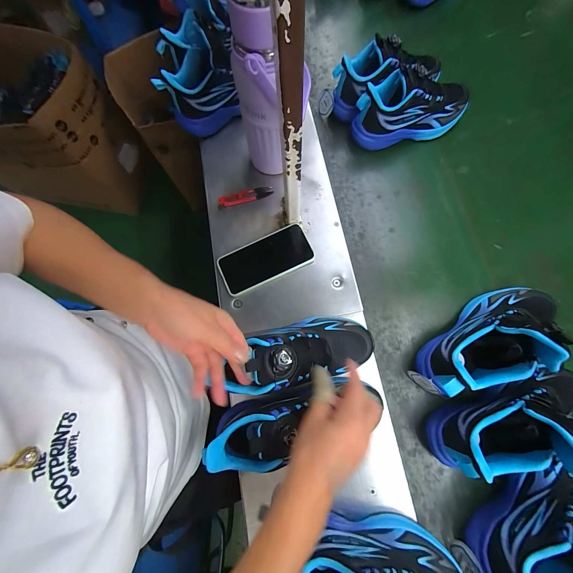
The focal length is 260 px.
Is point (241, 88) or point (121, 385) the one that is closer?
point (121, 385)

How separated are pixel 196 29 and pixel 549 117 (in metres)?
0.719

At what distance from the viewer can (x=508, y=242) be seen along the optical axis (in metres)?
0.476

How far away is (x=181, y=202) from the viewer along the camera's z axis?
1273 mm

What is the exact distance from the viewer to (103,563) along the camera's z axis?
173mm

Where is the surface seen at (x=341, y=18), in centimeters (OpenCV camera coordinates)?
(13.9, -67.2, 65.1)

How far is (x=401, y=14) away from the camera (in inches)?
24.99

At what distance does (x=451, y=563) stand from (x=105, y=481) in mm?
412

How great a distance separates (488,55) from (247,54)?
619 millimetres

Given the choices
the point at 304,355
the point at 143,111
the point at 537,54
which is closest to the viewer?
the point at 304,355

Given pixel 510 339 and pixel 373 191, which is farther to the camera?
pixel 373 191

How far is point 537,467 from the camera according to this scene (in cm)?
30.3

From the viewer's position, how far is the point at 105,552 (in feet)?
0.573

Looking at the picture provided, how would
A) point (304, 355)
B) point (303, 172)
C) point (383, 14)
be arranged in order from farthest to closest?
point (383, 14) → point (303, 172) → point (304, 355)

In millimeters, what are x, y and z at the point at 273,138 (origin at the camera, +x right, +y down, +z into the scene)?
(-21, -235, 410)

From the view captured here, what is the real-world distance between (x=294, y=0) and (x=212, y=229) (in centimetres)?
35.6

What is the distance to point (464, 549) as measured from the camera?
35.1cm

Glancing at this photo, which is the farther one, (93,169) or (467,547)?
(93,169)

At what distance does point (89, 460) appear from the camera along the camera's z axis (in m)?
0.188

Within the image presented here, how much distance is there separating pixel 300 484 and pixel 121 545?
0.451ft

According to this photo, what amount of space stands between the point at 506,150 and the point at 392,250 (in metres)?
0.347

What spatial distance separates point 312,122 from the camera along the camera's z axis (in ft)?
1.800

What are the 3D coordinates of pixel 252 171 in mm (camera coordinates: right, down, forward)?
(-68, -233, 524)
